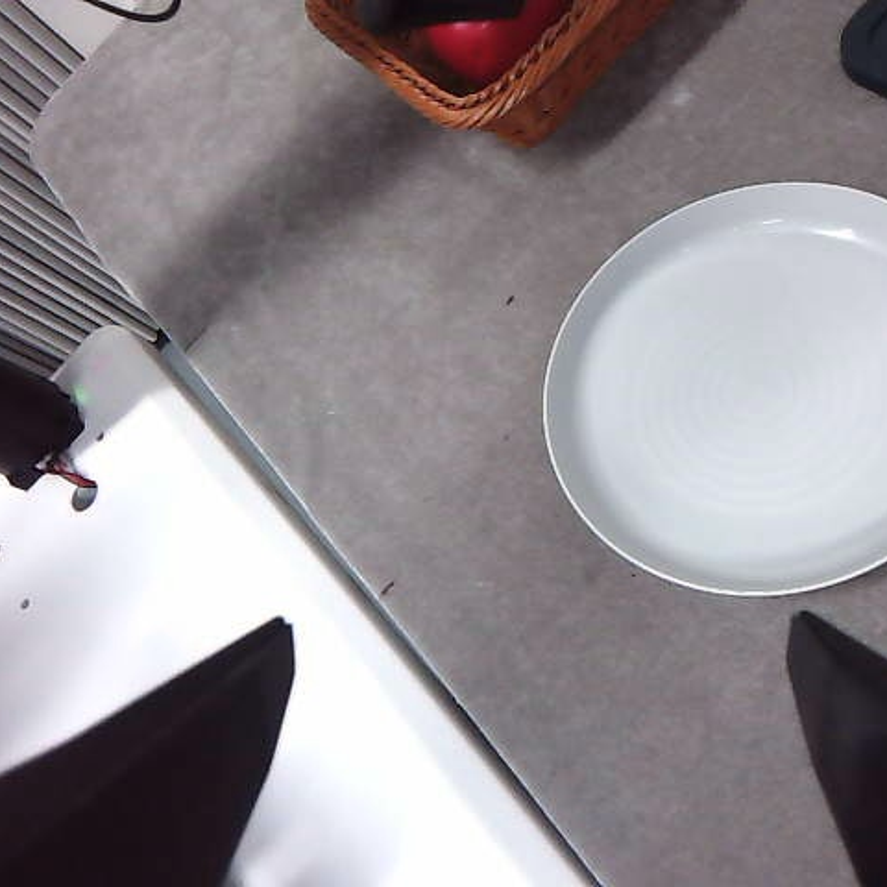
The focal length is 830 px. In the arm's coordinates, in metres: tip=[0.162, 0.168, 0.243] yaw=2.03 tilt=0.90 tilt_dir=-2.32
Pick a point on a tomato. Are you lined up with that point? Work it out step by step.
Tomato: at (483, 41)
Spot straight below the gripper: (786, 767)
Gap right in the image ~ -0.105 m
Gap up in the image ~ 0.354 m
Image right, in the arm's axes = (cos(yaw), sin(yaw)) = (cos(2.03), sin(2.03)) = (-0.443, 0.896)
Image up, in the arm's axes = (-sin(yaw), cos(yaw)) = (-0.896, -0.443)
Move = gap right * image right + gap up * image up = -0.105 * (-0.443, 0.896) + 0.354 * (-0.896, -0.443) = (-0.271, -0.251) m
Goal = tip + move = (0.162, 0.168) + (-0.271, -0.251) = (-0.109, -0.083) m
Distance to move = sqrt((-0.271)**2 + (-0.251)**2) = 0.369 m
Lined up (within 0.02 m)? 0.369 >= 0.02, so no
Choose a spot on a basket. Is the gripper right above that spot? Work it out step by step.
Basket: at (527, 100)
Spot straight below the gripper: (786, 767)
Gap right in the image ~ -0.083 m
Gap up in the image ~ 0.311 m
Image right, in the arm's axes = (cos(yaw), sin(yaw)) = (cos(2.03), sin(2.03)) = (-0.443, 0.896)
Image up, in the arm's axes = (-sin(yaw), cos(yaw)) = (-0.896, -0.443)
Move = gap right * image right + gap up * image up = -0.083 * (-0.443, 0.896) + 0.311 * (-0.896, -0.443) = (-0.242, -0.212) m
Goal = tip + move = (0.162, 0.168) + (-0.242, -0.212) = (-0.080, -0.044) m
Distance to move = sqrt((-0.242)**2 + (-0.212)**2) = 0.322 m
Lined up (within 0.02 m)? 0.322 >= 0.02, so no
